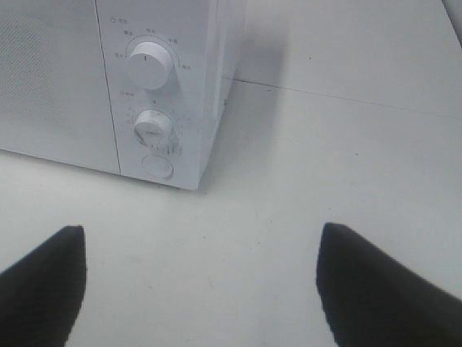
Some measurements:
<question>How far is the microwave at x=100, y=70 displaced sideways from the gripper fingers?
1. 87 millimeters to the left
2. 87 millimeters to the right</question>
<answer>1</answer>
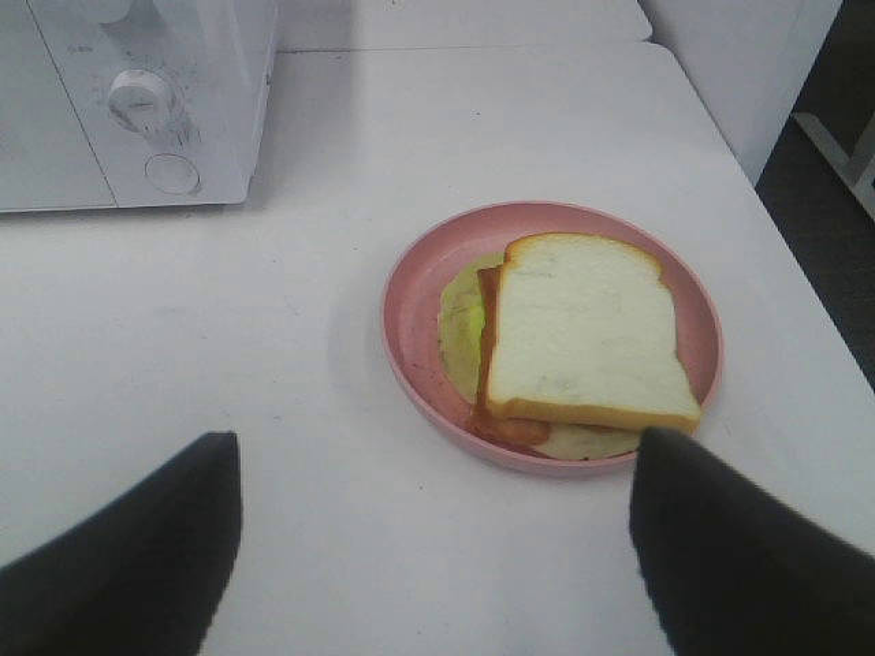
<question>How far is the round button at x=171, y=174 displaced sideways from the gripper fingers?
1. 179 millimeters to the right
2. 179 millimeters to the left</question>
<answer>2</answer>
